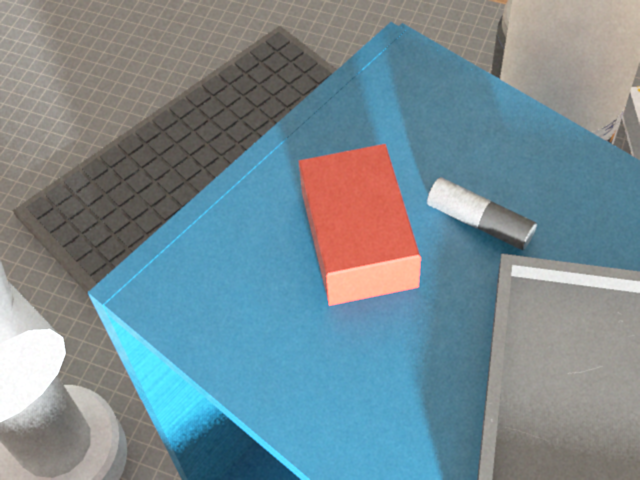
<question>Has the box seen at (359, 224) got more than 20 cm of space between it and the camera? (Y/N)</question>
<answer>Y</answer>
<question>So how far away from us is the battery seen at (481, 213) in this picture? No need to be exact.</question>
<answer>It's 45 cm away.</answer>
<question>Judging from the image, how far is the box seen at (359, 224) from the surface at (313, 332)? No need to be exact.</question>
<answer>I get 5 cm.</answer>
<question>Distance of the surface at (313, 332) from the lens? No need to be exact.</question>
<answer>44 cm, roughly.</answer>
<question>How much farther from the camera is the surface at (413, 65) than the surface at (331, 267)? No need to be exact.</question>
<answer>It's 10 cm farther away.</answer>
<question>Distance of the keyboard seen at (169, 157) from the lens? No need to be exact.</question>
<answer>85 cm.</answer>
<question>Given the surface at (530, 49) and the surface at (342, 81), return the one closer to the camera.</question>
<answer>The surface at (342, 81) is nearer the lens.</answer>
